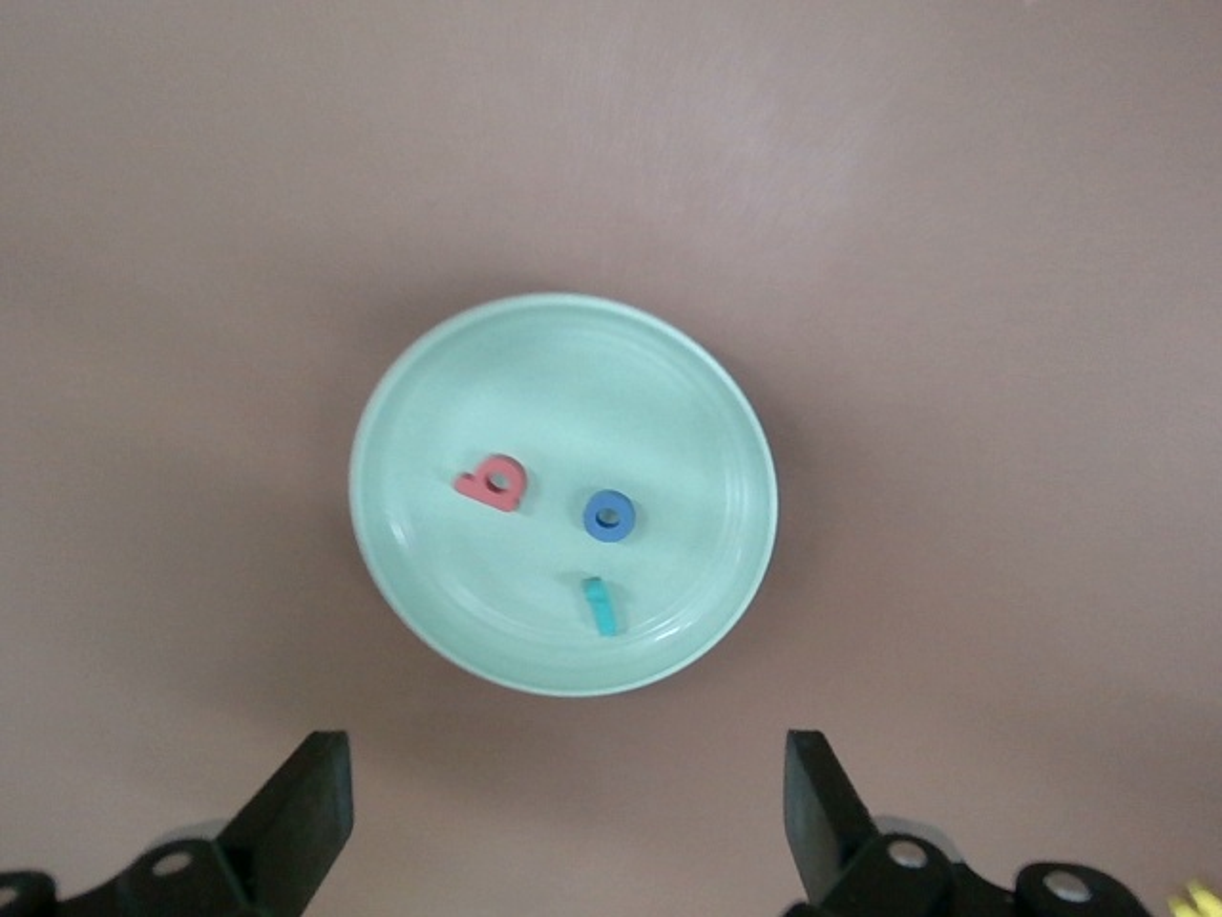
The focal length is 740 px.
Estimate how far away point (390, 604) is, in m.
0.39
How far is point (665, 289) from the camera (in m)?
0.34
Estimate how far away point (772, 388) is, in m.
0.35
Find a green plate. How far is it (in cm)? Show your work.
Pixel: (579, 386)
Edges: (350, 494), (776, 494)
Apparent size = 776 − 350 = 426 px
Physical size ≈ 19.8 cm
Distance = focal length × physical size ÷ apparent size = 740 × 19.8 ÷ 426 = 34.4 cm
